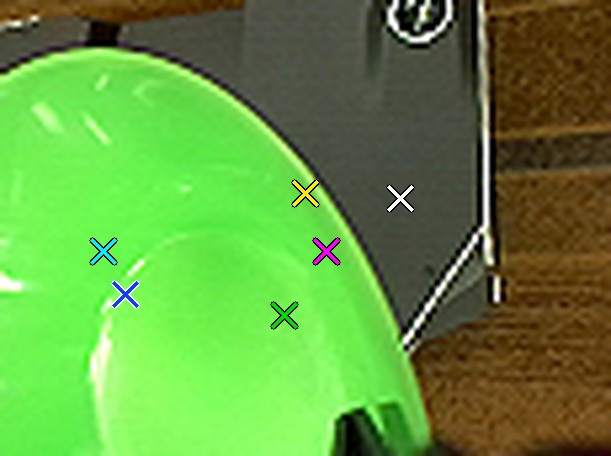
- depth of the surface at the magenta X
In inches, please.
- 5 inches
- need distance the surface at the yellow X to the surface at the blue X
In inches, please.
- 4 inches
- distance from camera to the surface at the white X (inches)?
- 16 inches
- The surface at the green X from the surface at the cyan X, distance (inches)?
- 3 inches
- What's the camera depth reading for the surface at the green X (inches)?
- 7 inches
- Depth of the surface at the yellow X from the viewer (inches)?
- 5 inches
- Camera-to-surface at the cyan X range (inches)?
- 7 inches
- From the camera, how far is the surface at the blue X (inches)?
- 7 inches
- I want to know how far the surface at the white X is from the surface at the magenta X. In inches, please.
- 11 inches
